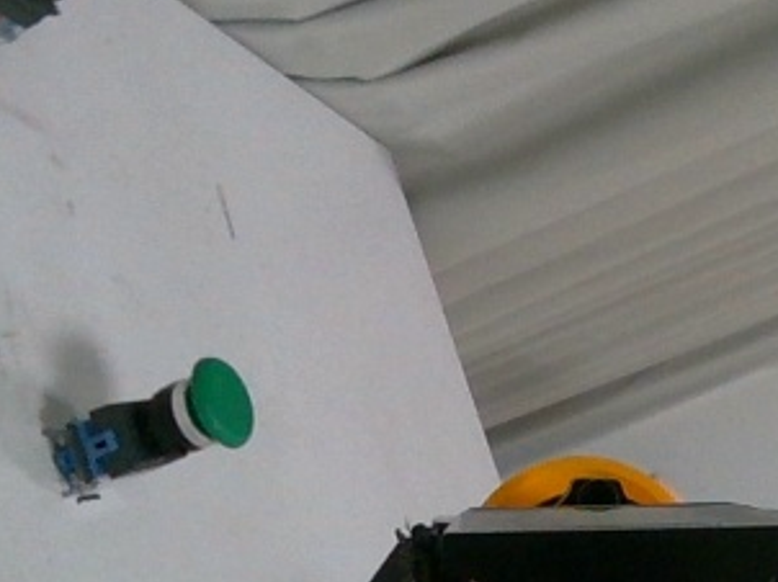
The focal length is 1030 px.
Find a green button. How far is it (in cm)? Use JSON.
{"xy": [220, 403], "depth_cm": 41.0}
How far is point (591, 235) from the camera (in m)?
1.168
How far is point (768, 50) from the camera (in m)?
0.969
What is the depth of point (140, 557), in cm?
43.6
